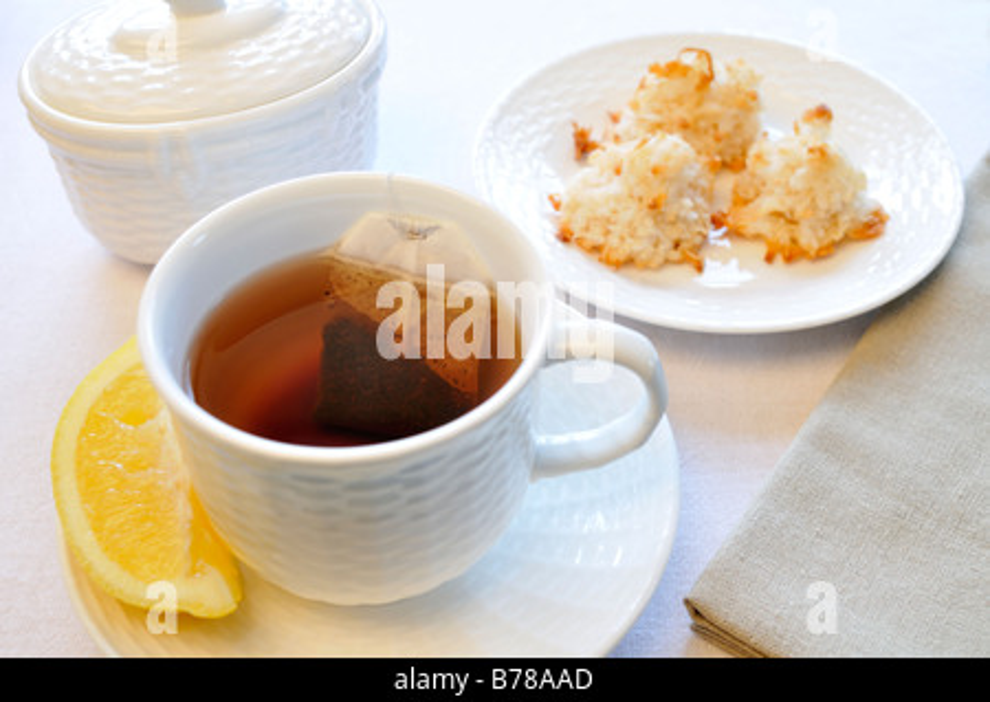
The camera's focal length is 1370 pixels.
[request] What's farther from the viewpoint: the coconut macaroon at (804, 194) or the dark amber tea at (344, 355)?
[reply] the coconut macaroon
[request] How wide does the lemon slice at (135, 496) measure? No need to be exact.
[reply] 29 millimetres
[request] How wide must the gripper open to fit around the tea bag at (403, 326)? No need to be exact.
[reply] 51 millimetres
[request] How long is the dark amber tea at (344, 355), as best you can tell? No need to be exact.
[reply] 77 millimetres
[request] How much does the small white plate at (487, 608) measure along its longest side? No need to be exact.
[reply] 127 millimetres
[request] In this image, is the coconut macaroon at (804, 194) narrower than 27 millimetres?
[reply] no
